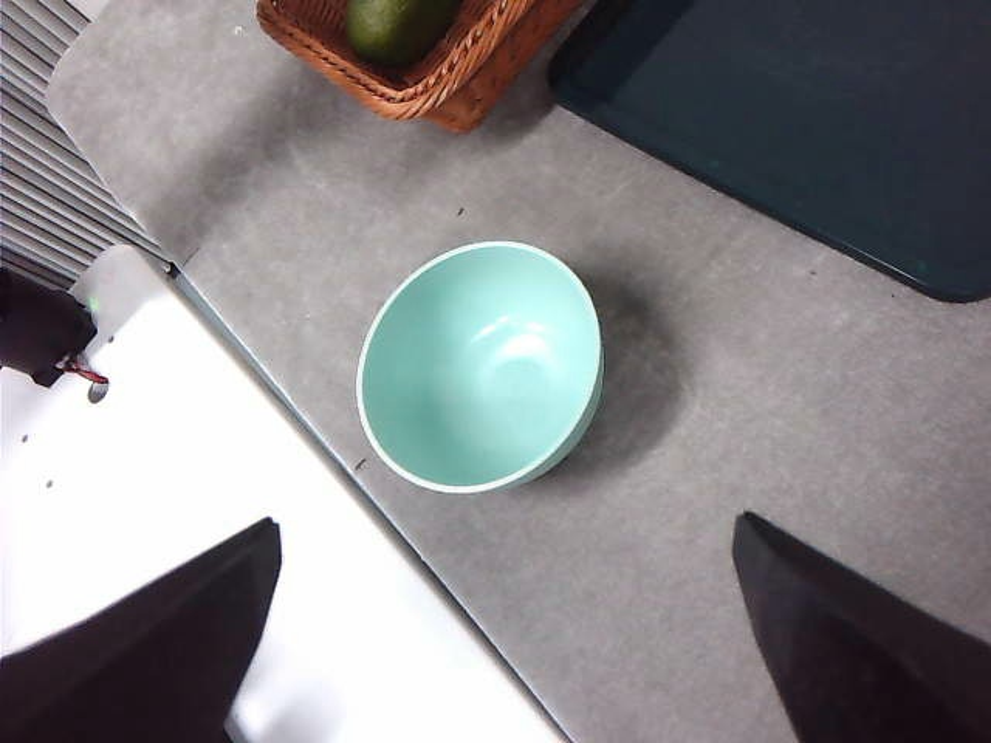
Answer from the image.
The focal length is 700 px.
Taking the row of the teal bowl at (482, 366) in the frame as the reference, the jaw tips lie below it.
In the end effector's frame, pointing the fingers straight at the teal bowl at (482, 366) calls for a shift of 0.5 in to the left and 2.4 in down.
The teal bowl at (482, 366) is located 9.8 in from the end effector's fingertips.
